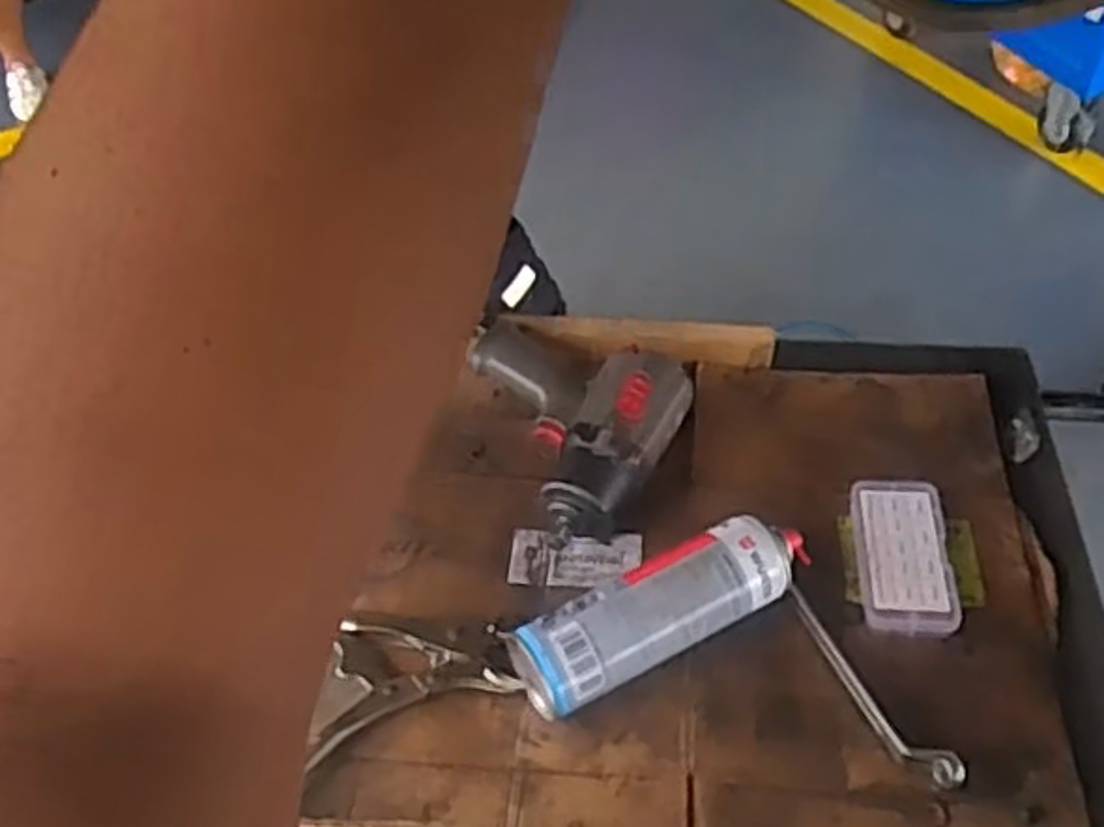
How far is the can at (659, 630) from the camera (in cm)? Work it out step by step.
Edges: (521, 682), (802, 537)
Actual size ≈ 22.0 cm
Apparent size = √((802 - 521)² + (682 - 537)²) = 316 px
Focal length ≈ 1070 px
Depth = focal length × actual size / apparent size = 1070 × 22.0 / 316 = 74.5 cm
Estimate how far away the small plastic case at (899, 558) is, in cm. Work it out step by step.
Edges: (896, 480), (914, 635)
Actual size ≈ 11.7 cm
Apparent size = √((914 - 896)² + (635 - 480)²) = 156 px
Depth = focal length × actual size / apparent size = 1070 × 11.7 / 156 = 80.2 cm
